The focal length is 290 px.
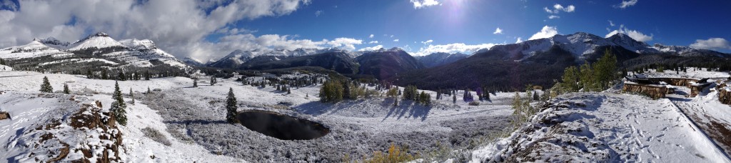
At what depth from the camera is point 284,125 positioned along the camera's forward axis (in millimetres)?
51531

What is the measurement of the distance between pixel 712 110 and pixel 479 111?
4434cm

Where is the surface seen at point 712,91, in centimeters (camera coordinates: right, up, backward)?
(2178, -60, -1811)

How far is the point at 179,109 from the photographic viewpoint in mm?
54625

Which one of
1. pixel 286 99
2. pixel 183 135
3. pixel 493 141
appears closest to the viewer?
pixel 493 141

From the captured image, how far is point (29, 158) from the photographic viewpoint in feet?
42.7

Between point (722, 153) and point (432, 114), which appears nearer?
point (722, 153)

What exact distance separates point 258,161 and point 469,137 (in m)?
26.2

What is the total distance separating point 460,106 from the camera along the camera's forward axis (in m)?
70.7

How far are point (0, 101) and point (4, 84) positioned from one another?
68313mm

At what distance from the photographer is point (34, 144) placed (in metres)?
14.0

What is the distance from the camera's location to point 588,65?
39.7 m

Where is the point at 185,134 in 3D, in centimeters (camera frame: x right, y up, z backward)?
(-2339, -690, -3747)

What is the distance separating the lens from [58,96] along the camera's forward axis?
73.3 ft

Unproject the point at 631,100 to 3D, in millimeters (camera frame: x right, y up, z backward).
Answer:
(16057, -1142, -17438)

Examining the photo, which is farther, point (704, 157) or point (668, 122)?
point (668, 122)

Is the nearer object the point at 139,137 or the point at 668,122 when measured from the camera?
the point at 668,122

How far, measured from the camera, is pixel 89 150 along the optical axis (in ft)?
50.6

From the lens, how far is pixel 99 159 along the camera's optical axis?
50.8 feet

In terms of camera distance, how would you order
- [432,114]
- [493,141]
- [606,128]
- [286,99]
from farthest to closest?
[286,99] → [432,114] → [493,141] → [606,128]

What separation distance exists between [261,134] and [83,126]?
999 inches

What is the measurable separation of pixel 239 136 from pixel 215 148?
6.50 meters

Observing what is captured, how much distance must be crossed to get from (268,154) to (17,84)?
75.9 metres
